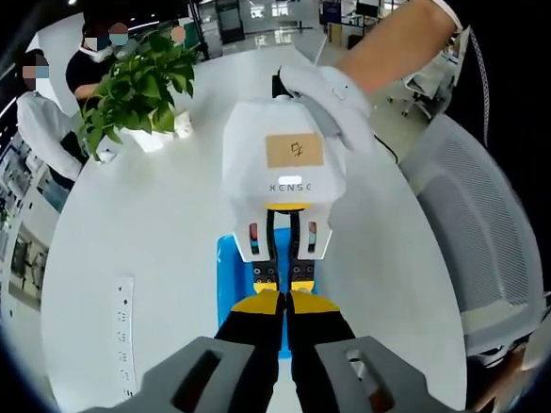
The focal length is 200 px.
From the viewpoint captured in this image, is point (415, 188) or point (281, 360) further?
point (415, 188)

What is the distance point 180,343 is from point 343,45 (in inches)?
208.13

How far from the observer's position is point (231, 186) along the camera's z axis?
94 mm

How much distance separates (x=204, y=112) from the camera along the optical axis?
0.603 meters

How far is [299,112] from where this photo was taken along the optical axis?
0.281 feet

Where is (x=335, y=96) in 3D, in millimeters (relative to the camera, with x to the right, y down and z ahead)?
(27, -49, 77)

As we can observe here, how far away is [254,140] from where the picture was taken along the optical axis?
0.087 metres

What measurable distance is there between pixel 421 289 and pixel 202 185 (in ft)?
1.500

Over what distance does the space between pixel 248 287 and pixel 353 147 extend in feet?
0.814

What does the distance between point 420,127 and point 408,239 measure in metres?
1.989

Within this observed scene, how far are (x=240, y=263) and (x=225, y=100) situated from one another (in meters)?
0.597

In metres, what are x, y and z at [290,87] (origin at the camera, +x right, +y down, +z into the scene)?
(0.007, -0.059, 0.086)

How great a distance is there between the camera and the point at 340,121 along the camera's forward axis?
83mm

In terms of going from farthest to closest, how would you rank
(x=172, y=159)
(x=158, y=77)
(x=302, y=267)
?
(x=172, y=159)
(x=158, y=77)
(x=302, y=267)

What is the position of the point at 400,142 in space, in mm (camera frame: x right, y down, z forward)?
(1095, -556, 1433)

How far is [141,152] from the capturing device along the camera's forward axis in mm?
531

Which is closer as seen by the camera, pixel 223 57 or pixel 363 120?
pixel 363 120

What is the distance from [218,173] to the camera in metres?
0.418

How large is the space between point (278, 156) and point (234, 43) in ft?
18.558

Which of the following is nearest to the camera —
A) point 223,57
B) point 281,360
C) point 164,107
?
point 281,360

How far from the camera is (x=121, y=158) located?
0.537m

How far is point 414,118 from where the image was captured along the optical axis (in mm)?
1642

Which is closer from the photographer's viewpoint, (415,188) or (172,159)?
(415,188)
